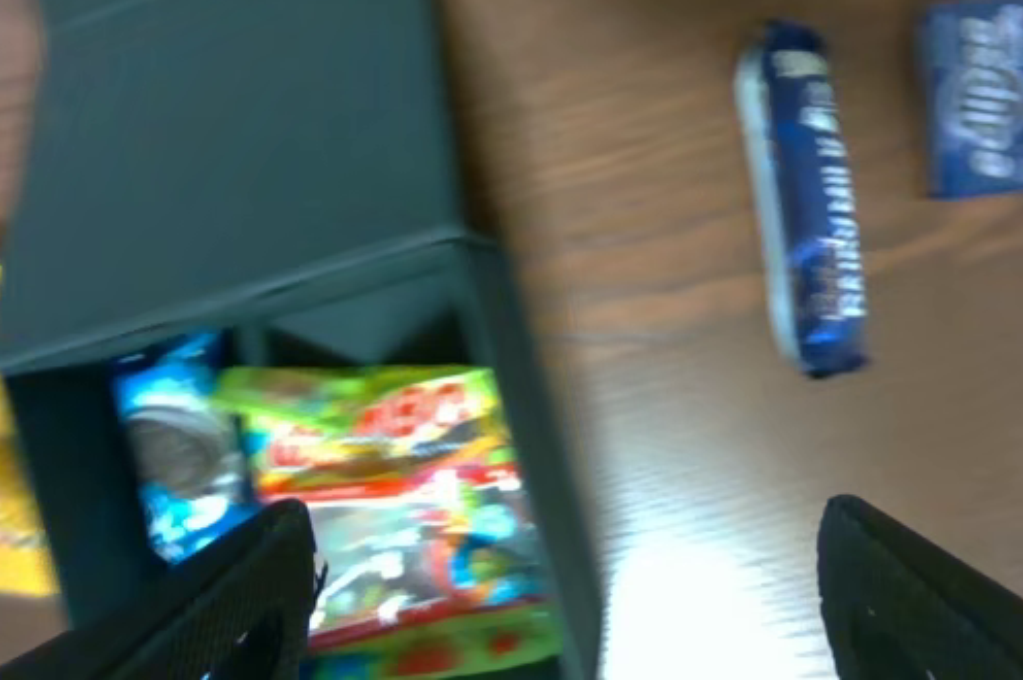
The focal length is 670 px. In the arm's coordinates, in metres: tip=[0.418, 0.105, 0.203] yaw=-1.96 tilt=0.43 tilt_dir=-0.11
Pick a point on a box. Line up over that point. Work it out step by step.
Box: at (240, 207)
Where the gripper would land: (619, 376)
Offset right in the image ≈ -0.144 m
Offset up in the image ≈ 0.071 m
Image right, in the arm's axes = (cos(yaw), sin(yaw)) = (cos(-1.96), sin(-1.96)) = (-0.379, -0.925)
Image up, in the arm's axes = (-sin(yaw), cos(yaw)) = (0.925, -0.379)
Move = offset right · image right + offset up · image up = -0.144 · (-0.379, -0.925) + 0.071 · (0.925, -0.379) = (0.120, 0.106) m
Target = tip + move = (0.418, 0.105) + (0.120, 0.106) = (0.538, 0.211) m
Length of the move = √(0.120² + 0.106²) = 0.160 m
Lined up to begin with (within 0.02 m)? 0.160 ≥ 0.02, so no
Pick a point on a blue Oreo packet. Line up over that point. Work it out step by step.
Blue Oreo packet: at (978, 29)
Where the gripper would land: (619, 376)
Offset right in the image ≈ 0.140 m
Offset up in the image ≈ 0.141 m
Image right, in the arm's axes = (cos(yaw), sin(yaw)) = (cos(-1.96), sin(-1.96)) = (-0.379, -0.925)
Image up, in the arm's axes = (-sin(yaw), cos(yaw)) = (0.925, -0.379)
Move = offset right · image right + offset up · image up = 0.140 · (-0.379, -0.925) + 0.141 · (0.925, -0.379) = (0.077, -0.183) m
Target = tip + move = (0.418, 0.105) + (0.077, -0.183) = (0.495, -0.078) m
Length of the move = √(0.077² + (-0.183)²) = 0.199 m
Lined up to begin with (within 0.02 m)? 0.199 ≥ 0.02, so no
